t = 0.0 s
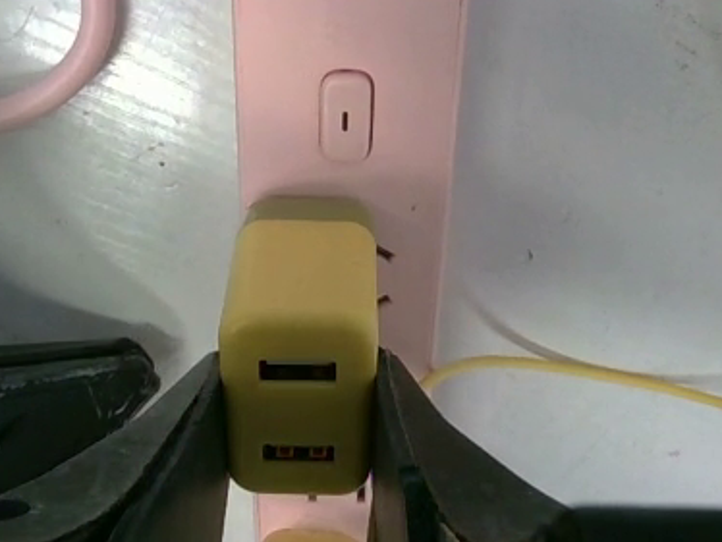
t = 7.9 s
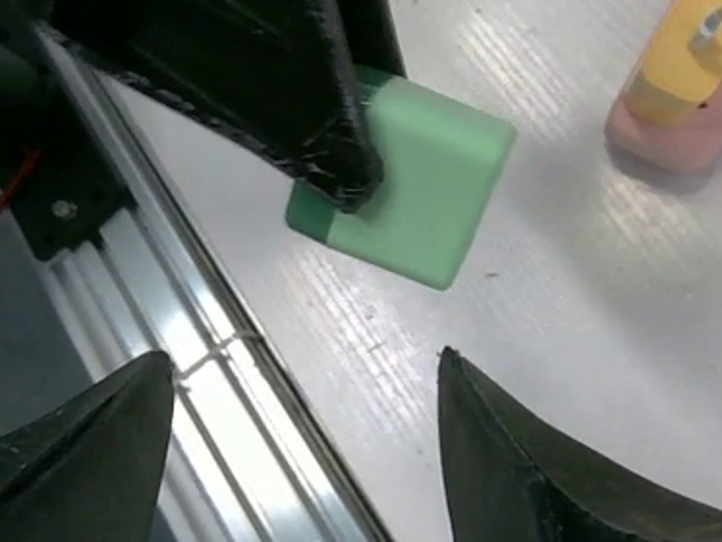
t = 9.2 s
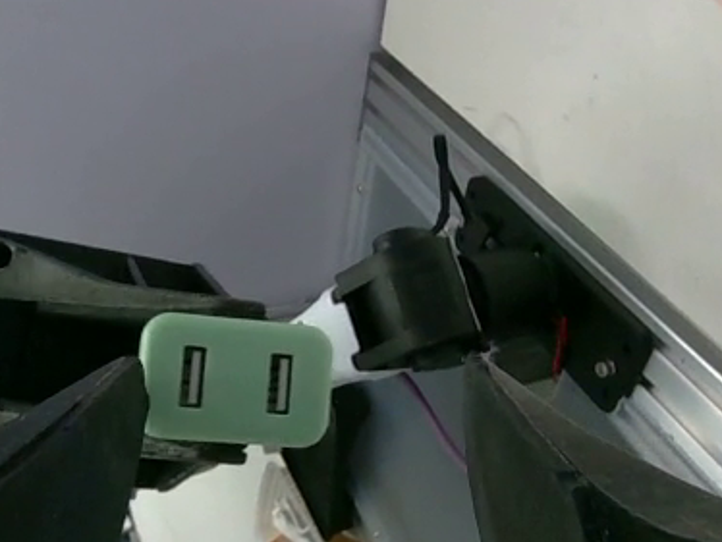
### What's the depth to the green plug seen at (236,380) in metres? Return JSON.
{"estimate_m": 0.155}

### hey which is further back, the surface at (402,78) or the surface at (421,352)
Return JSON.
{"estimate": "surface at (402,78)"}

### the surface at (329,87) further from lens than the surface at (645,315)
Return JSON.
{"estimate": true}

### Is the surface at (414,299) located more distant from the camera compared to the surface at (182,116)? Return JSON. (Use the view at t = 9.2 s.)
{"estimate": false}

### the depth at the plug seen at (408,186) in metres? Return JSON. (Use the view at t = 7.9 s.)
{"estimate_m": 0.174}

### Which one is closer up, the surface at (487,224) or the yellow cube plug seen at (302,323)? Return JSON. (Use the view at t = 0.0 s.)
{"estimate": "yellow cube plug seen at (302,323)"}

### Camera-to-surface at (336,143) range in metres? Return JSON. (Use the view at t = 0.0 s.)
{"estimate_m": 0.145}

